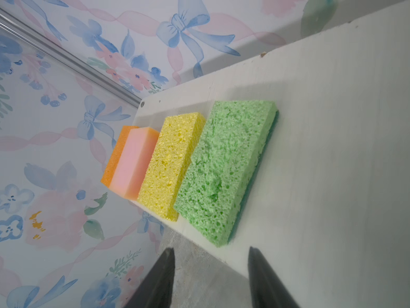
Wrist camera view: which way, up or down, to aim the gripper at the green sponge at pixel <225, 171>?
up
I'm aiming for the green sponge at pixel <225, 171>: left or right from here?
right
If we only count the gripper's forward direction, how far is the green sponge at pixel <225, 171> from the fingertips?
6.6 centimetres
